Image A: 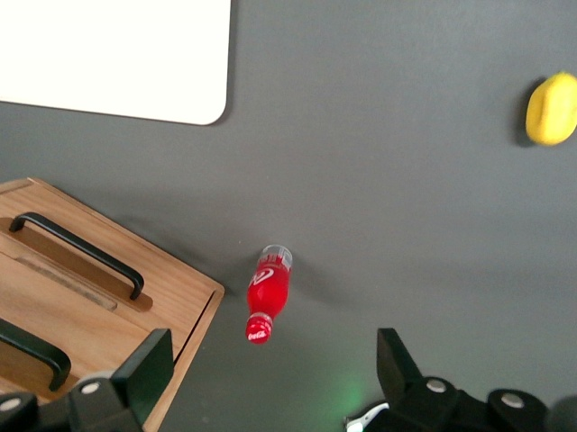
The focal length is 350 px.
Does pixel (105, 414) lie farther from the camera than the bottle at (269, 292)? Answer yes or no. No
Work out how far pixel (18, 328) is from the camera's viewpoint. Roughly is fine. 288 millimeters
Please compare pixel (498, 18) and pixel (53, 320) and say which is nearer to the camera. Pixel (53, 320)
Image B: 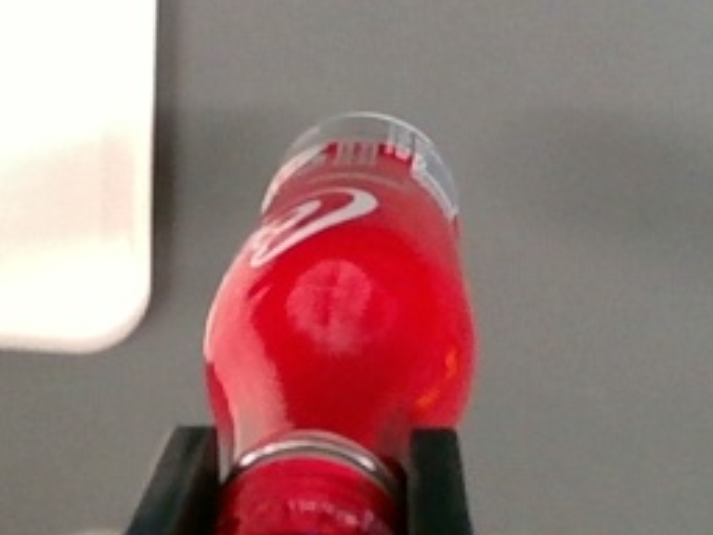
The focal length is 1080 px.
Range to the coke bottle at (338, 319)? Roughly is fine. 186 millimeters
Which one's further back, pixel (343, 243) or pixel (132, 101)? Pixel (132, 101)
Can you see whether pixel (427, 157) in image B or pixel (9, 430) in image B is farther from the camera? Pixel (9, 430) in image B
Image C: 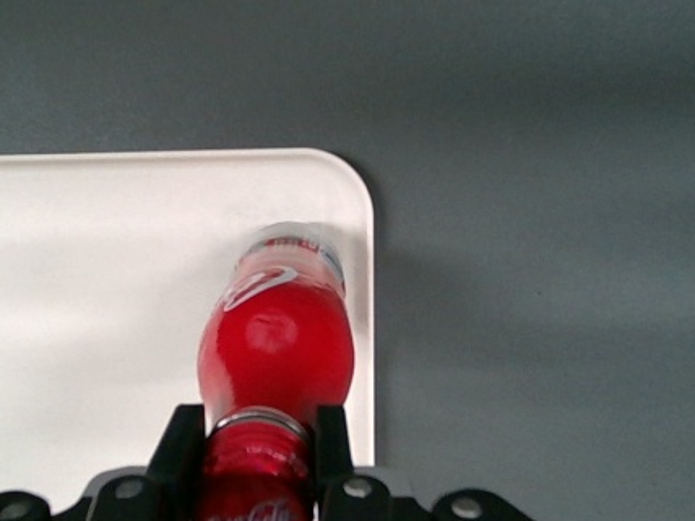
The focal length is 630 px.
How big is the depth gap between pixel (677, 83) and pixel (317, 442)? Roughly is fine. 182 millimeters
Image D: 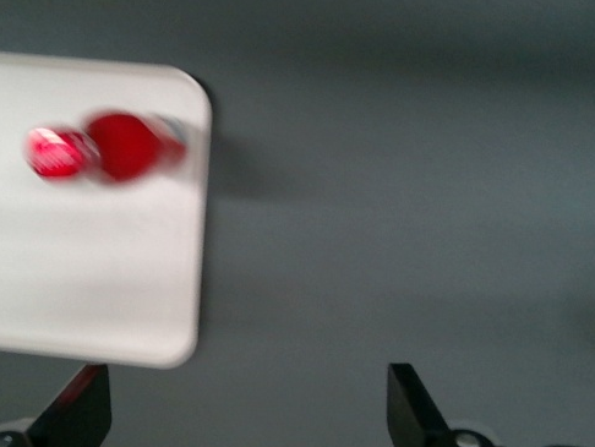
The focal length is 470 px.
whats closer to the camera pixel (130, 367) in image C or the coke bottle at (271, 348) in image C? The coke bottle at (271, 348) in image C
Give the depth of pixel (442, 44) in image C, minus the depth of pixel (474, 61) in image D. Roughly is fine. -91 millimeters
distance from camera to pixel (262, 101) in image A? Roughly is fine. 470 millimeters
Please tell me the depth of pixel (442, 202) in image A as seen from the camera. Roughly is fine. 506 millimeters
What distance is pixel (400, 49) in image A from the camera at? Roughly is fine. 442 millimeters
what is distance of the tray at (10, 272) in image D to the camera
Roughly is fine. 424 millimeters
